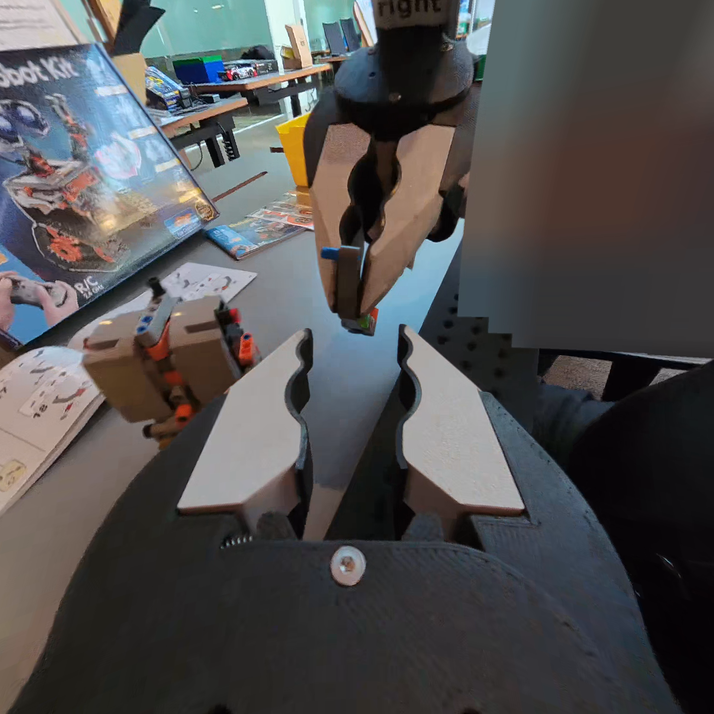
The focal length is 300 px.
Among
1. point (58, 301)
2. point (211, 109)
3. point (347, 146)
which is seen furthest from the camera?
point (211, 109)

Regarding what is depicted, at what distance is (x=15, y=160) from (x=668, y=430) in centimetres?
61.5

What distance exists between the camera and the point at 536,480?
6.7cm

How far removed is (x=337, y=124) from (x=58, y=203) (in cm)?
36.5

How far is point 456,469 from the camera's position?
0.07 meters

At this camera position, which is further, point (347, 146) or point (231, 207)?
point (231, 207)

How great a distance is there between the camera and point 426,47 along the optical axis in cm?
15.8

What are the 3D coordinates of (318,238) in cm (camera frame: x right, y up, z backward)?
(-1.8, 5.5, -14.0)

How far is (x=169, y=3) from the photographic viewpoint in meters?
3.50

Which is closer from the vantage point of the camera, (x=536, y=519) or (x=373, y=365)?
(x=536, y=519)

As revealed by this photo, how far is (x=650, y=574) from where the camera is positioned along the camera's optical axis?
0.17 metres

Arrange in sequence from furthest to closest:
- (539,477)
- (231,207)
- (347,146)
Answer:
1. (231,207)
2. (347,146)
3. (539,477)

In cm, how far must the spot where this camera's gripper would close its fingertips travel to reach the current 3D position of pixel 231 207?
55.8

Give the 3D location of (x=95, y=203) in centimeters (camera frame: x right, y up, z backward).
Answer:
(-31.1, 18.3, -35.6)

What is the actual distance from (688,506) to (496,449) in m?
0.18

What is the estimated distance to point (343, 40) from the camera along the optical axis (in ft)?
12.94

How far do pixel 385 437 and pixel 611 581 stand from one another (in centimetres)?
15.4

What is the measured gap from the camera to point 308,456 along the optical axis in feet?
0.25

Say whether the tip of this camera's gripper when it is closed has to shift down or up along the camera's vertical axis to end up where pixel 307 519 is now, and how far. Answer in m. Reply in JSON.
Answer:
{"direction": "down", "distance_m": 0.117}

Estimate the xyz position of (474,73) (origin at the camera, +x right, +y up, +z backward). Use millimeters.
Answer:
(61, 146, -154)

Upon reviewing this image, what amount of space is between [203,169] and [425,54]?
11.065 ft

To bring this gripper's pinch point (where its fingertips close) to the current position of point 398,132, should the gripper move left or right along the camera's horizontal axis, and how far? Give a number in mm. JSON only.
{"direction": "right", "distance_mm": 23}

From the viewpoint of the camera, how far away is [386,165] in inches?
6.78

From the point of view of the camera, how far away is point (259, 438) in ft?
0.26

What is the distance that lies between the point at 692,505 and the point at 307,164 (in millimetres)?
273

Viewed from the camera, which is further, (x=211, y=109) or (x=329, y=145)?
(x=211, y=109)

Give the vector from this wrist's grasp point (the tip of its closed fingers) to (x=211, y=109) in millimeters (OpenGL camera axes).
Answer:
(-858, 1442, -1610)
